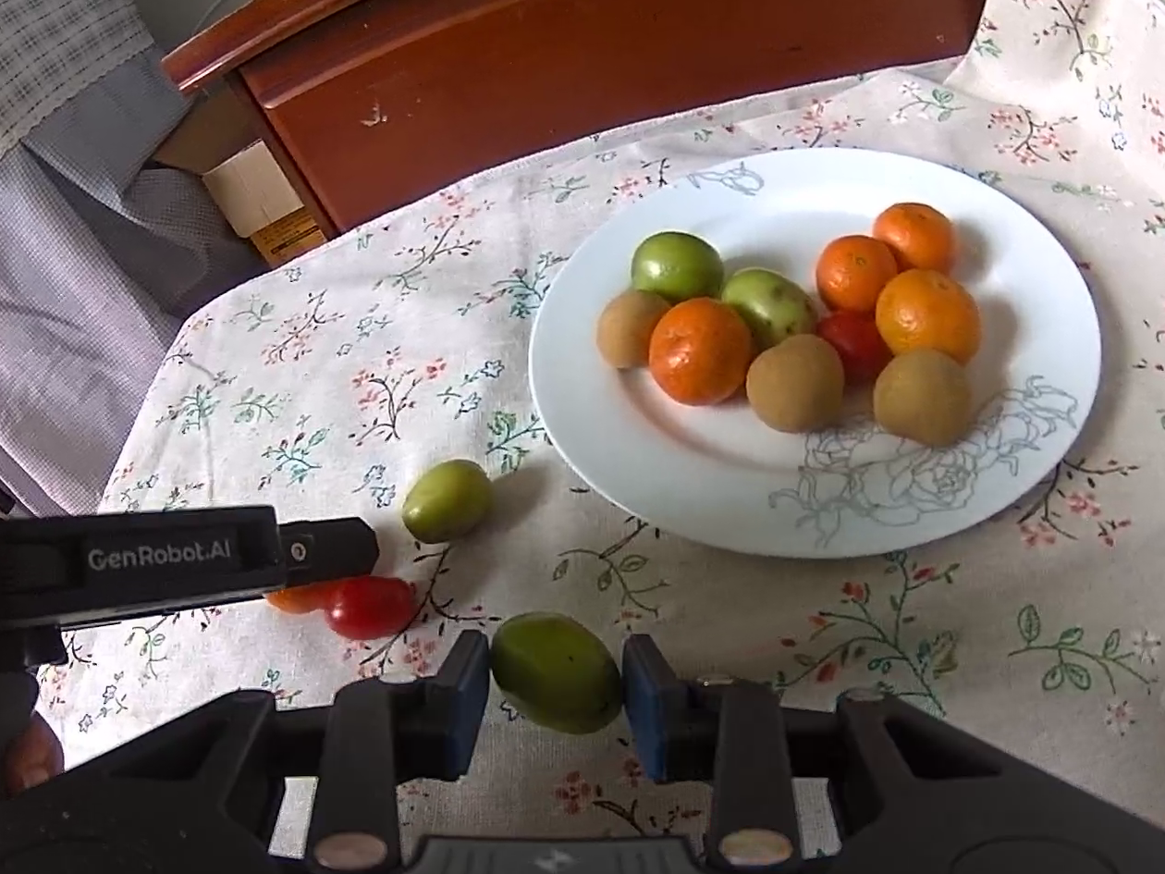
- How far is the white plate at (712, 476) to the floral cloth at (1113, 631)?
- around 125 mm
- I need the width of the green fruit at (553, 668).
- around 30 mm
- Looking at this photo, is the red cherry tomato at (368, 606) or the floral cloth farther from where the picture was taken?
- the red cherry tomato
